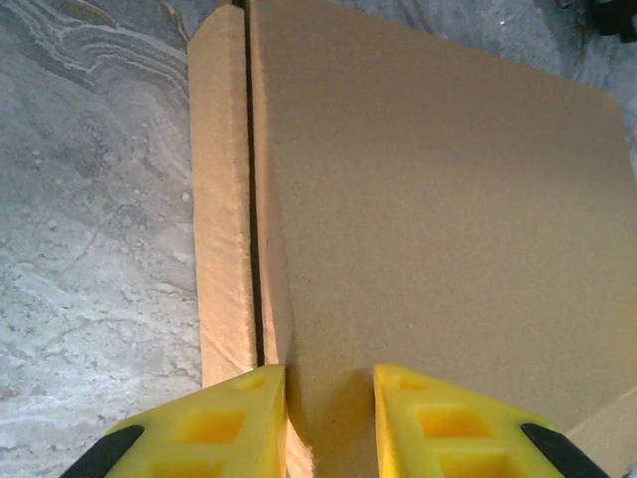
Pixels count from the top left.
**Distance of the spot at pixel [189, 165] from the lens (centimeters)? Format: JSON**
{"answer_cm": 12.7}

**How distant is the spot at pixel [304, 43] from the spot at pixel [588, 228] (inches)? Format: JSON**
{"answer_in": 6.0}

